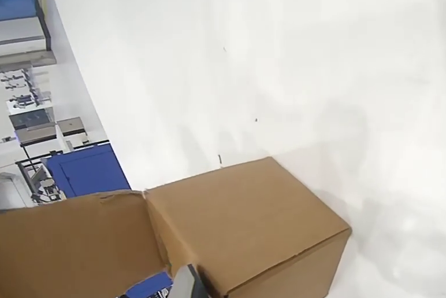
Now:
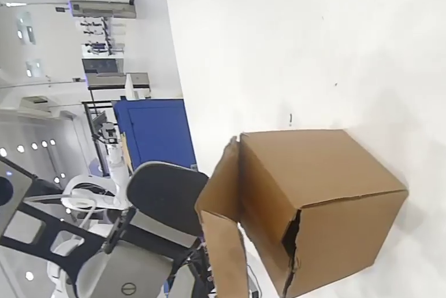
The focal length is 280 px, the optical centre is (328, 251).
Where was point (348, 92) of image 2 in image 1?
[264, 117]
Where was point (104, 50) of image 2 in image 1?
[31, 101]
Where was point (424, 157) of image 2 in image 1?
[361, 180]
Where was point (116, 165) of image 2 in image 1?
hidden
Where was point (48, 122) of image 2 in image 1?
out of view
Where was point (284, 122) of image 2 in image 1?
[209, 157]
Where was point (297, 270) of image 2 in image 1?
out of view
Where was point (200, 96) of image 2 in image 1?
[124, 138]
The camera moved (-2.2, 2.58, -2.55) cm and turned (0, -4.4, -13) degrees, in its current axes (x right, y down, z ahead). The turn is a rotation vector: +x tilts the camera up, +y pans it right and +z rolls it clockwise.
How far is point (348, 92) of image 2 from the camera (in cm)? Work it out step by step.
In image 1: (264, 117)
Lens distortion: small
With the camera's turn undone = (264, 117) rotated by (0, 4.4, 13) degrees = (317, 110)
Parallax in x = 317 - 348 = -31 px
Pixels from centre = 317 - 328 = -11 px
Depth = (focal length * move right - pixels from centre * move ahead) / parallax = (280 * (-2.2) - (-11) * (-2.55)) / (-31) = (-616 - 28.05) / (-31) = -644.05 / (-31) = 20.8 cm
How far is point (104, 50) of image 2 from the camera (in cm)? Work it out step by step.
In image 1: (31, 101)
Lens distortion: too large to triangulate
Depth by eye ~ 434.8 cm
